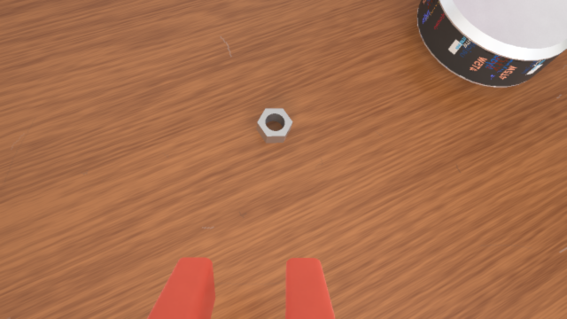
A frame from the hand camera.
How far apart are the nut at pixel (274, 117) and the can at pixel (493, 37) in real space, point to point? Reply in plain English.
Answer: Estimated: 12.3 cm.
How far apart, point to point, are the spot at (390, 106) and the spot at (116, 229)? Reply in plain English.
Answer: 15.8 cm or so.
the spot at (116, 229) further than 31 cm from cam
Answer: no
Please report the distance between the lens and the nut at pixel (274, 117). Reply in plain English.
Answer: Estimated at 21.6 cm.
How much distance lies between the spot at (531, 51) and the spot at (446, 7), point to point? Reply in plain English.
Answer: My estimate is 5.0 cm.
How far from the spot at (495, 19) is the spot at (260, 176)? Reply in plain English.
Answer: ~15.2 cm
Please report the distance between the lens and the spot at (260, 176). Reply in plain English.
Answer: It's 20.7 cm away.
